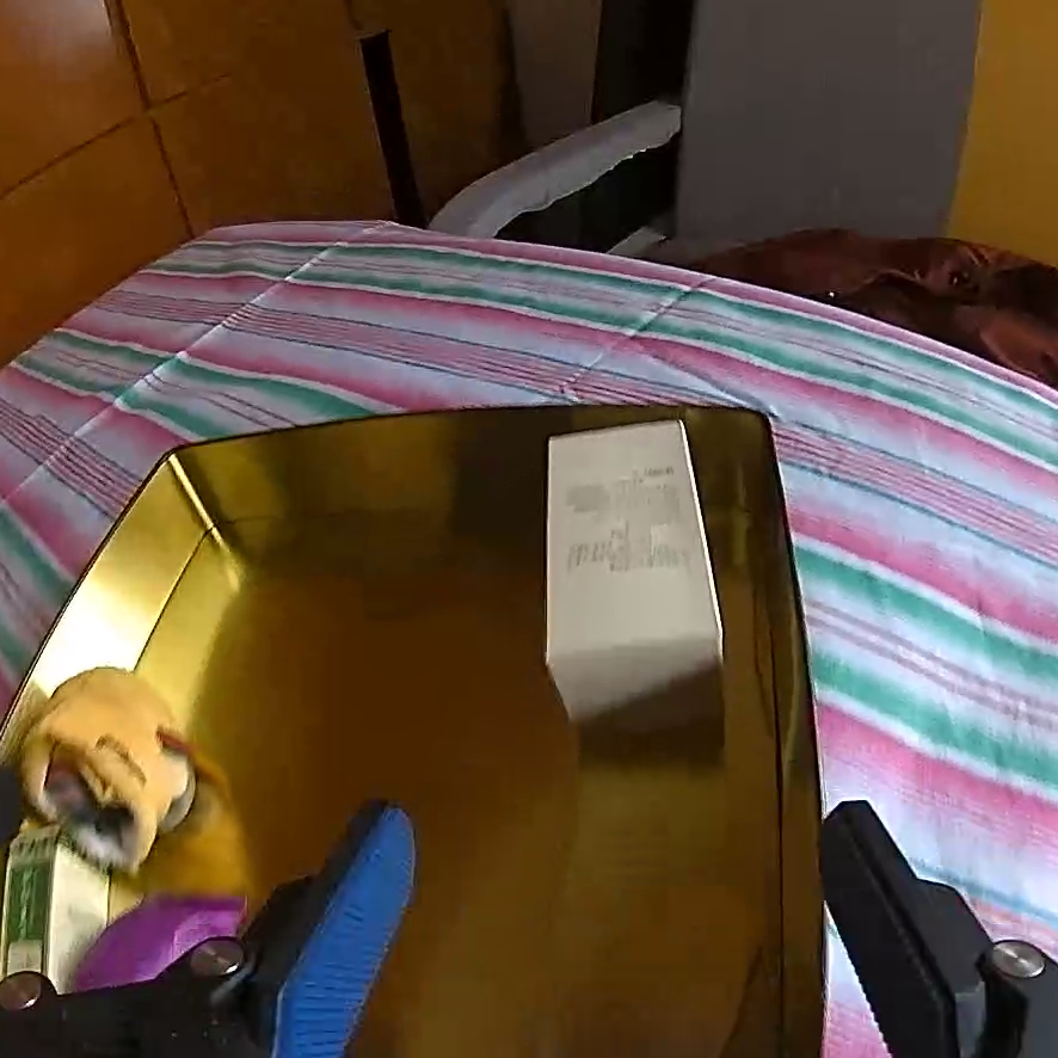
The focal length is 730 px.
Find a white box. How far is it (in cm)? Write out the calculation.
Pixel: (631, 566)
Opposite edges: (546, 583), (708, 555)
Span in the image = sqrt((708 - 546)^2 + (583 - 555)^2) = 164 px
True span ≈ 5.0 cm
Distance from the camera = focal length * true span / span in the image = 730 * 5.0 / 164 = 22.3 cm
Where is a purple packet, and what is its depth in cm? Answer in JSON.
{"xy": [162, 935], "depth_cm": 17.1}
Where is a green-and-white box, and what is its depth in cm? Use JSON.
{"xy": [45, 900], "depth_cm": 17.6}
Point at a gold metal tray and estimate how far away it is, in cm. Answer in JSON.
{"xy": [413, 637], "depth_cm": 27.8}
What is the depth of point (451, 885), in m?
0.216
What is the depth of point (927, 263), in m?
0.534
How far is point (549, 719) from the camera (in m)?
0.251
